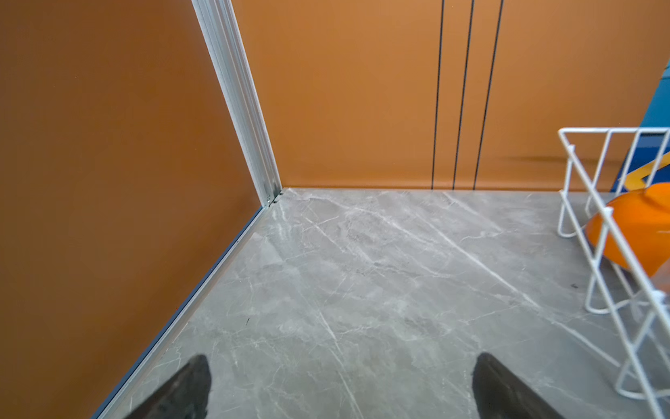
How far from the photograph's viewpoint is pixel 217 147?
1.529 ft

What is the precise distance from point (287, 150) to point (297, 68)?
149 mm

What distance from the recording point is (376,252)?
377mm

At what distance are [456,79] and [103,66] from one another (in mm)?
450

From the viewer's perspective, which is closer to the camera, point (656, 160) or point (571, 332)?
point (571, 332)

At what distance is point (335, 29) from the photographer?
42.2cm

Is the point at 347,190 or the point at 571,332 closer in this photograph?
the point at 571,332

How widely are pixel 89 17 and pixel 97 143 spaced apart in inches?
4.70

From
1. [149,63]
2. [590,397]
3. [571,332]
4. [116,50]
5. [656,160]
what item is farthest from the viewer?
[656,160]

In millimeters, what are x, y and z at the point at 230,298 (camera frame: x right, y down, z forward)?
(-135, 108, 354)

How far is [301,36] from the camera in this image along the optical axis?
0.441 meters

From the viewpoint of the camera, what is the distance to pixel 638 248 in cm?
25.5

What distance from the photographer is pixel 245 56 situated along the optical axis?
0.481 meters

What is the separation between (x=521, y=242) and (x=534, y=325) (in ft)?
0.393

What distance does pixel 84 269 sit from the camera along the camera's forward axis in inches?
11.38

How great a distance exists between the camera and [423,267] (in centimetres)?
34.2

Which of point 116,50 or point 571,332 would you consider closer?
point 571,332

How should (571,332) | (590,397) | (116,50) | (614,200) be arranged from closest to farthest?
(590,397) < (571,332) < (614,200) < (116,50)

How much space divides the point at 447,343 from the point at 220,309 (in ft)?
0.875

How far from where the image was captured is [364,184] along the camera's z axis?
552 mm

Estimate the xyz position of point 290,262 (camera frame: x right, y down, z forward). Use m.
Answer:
(-0.063, 0.071, 0.389)

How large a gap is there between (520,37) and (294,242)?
416 millimetres

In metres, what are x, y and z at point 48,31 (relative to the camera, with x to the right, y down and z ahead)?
(-0.264, -0.153, 0.261)
